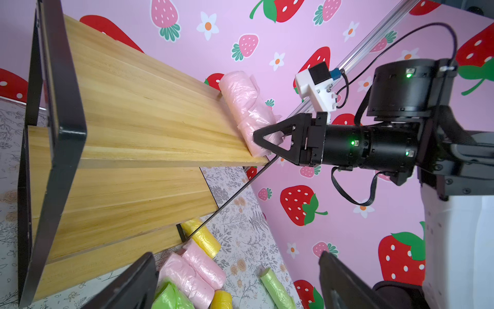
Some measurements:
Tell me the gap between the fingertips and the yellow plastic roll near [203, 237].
449mm
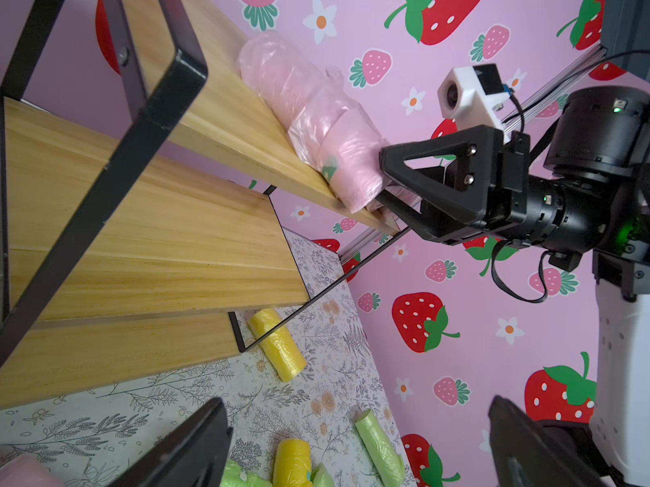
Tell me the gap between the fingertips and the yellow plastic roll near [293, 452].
404mm
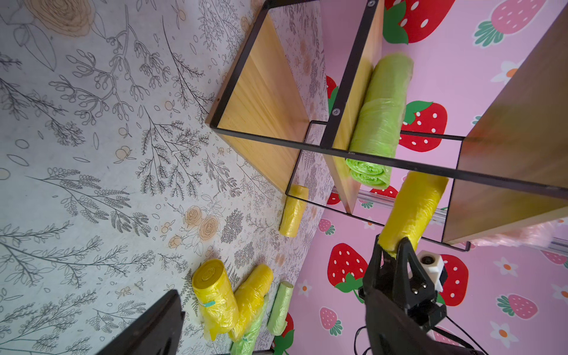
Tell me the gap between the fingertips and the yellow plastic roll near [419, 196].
287mm
